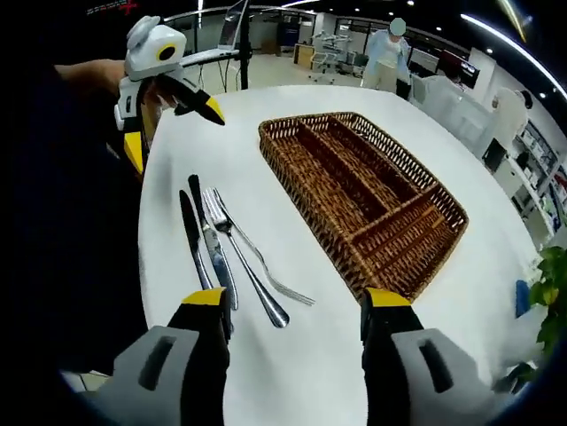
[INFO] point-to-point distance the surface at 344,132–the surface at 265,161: 174 mm
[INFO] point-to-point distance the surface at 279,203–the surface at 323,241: 89 mm
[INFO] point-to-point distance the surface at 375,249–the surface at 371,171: 161 mm
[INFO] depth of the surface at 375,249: 231 mm
